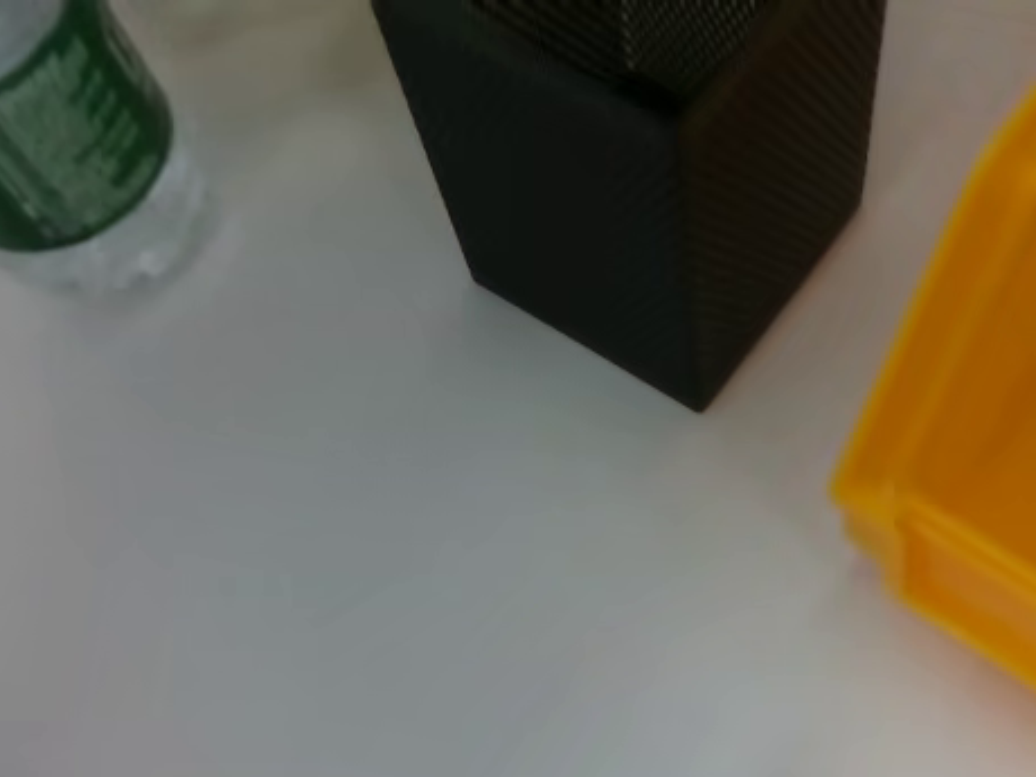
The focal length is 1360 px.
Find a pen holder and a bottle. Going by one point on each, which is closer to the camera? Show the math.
Pen holder: pixel (647, 163), depth ≈ 23.8 cm
Bottle: pixel (28, 113), depth ≈ 28.8 cm
Comparison: 23.8 < 28.8
Closer to the camera: pen holder
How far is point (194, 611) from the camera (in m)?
0.320
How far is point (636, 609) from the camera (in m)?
0.309
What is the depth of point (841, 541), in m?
0.310
